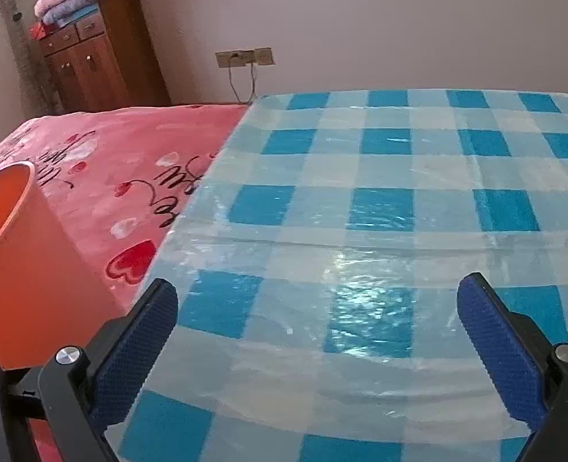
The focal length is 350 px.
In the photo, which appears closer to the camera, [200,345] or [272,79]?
[200,345]

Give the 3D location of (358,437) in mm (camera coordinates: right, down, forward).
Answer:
(39, 120, 174)

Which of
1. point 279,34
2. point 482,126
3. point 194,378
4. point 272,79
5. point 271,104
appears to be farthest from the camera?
point 272,79

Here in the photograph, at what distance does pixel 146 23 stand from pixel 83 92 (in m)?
0.648

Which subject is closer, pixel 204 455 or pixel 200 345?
pixel 204 455

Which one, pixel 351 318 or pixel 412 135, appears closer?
pixel 351 318

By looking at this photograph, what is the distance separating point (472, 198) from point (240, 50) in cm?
164.8

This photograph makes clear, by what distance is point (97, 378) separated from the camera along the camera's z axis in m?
0.069

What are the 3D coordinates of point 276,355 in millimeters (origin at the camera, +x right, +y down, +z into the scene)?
(-6, 83, 223)

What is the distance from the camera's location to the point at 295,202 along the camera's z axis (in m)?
0.327

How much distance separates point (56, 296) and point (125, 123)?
77.8 cm

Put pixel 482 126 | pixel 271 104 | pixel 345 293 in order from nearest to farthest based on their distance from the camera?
pixel 345 293 → pixel 482 126 → pixel 271 104

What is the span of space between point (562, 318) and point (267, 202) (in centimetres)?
27.3

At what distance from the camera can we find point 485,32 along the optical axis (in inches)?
41.78

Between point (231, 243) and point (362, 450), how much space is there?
198mm

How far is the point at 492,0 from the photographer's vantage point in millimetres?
953

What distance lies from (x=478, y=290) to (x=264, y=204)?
0.252 m

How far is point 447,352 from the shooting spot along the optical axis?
7.73 inches

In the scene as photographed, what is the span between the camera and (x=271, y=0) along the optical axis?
135.2 centimetres

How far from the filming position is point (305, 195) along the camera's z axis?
1.088 ft

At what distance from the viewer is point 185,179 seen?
2.001 feet

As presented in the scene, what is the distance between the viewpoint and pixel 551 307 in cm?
19.2

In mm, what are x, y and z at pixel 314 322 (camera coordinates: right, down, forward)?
(20, 63, 235)
